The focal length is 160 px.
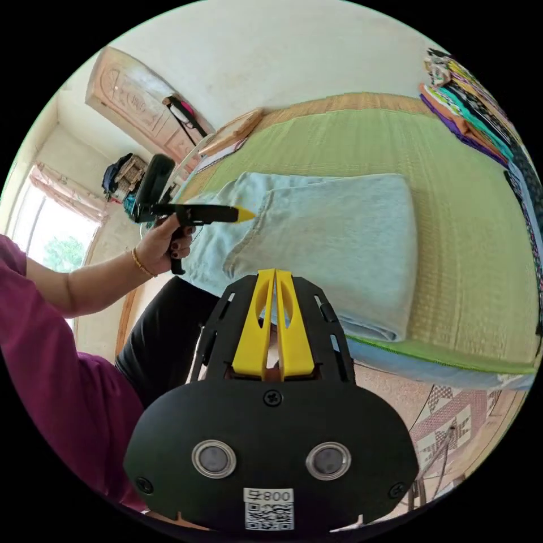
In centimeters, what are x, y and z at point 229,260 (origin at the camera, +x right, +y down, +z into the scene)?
(-9.0, -3.2, 31.3)

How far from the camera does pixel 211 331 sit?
2.87 inches

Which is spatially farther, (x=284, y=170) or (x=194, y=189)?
(x=194, y=189)

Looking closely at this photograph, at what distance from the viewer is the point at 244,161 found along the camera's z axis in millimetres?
538

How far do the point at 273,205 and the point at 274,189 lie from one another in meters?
0.05

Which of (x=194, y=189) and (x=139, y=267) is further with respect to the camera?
(x=194, y=189)

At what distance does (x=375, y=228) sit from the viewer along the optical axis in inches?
7.86

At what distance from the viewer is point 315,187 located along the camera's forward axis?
0.29 metres

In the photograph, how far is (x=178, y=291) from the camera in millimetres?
431

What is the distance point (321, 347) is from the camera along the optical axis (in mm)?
67

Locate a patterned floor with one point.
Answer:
(452,418)

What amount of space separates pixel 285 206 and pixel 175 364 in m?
0.50

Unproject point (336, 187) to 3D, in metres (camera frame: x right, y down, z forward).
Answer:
(0.120, -0.171, 0.264)

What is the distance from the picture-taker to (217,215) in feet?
0.72

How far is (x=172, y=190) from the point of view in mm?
1804

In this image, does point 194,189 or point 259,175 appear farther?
point 194,189

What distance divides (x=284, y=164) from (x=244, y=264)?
34.3 centimetres

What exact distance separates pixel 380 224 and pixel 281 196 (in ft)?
0.70

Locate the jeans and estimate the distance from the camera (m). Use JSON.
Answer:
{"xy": [340, 237], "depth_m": 0.224}
